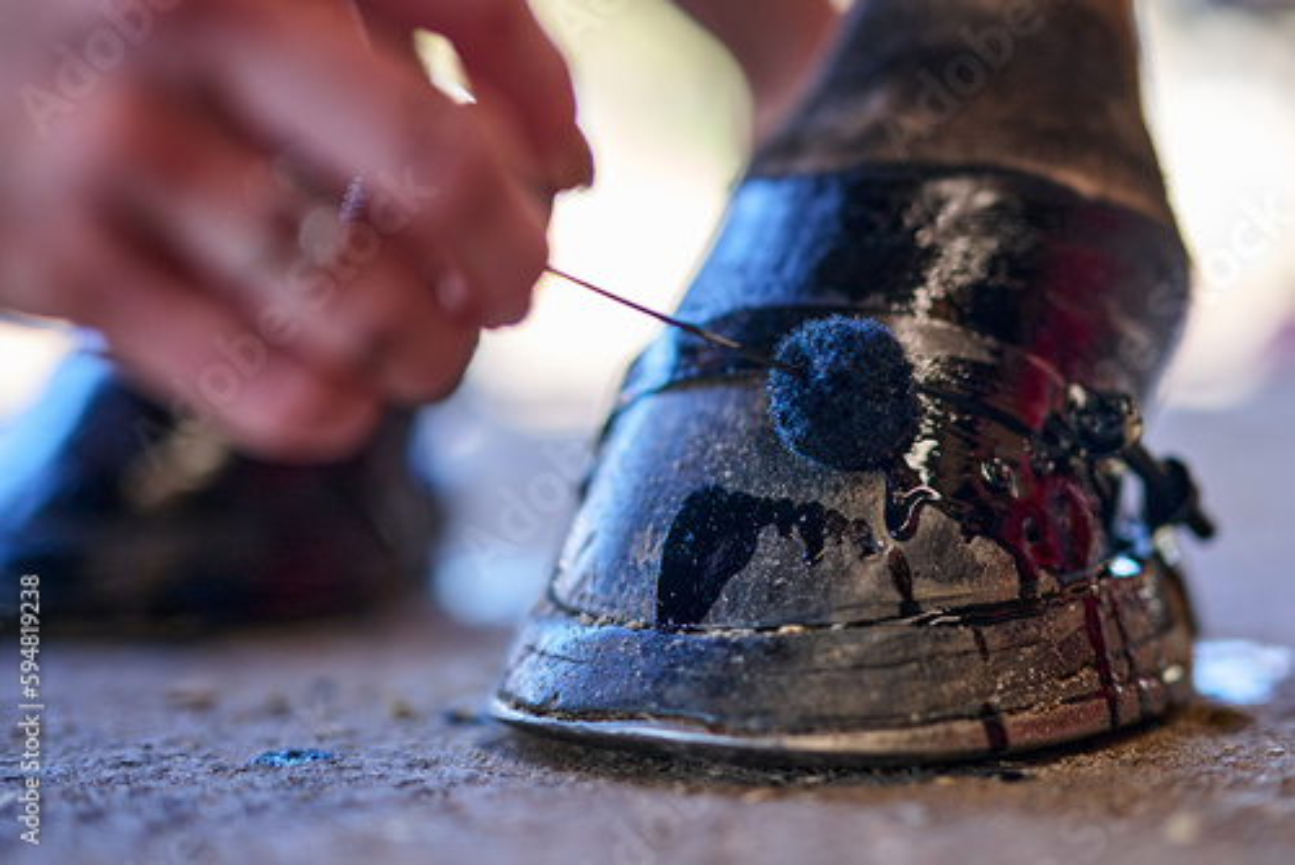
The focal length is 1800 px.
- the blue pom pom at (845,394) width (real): 3cm
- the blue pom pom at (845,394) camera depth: 35cm
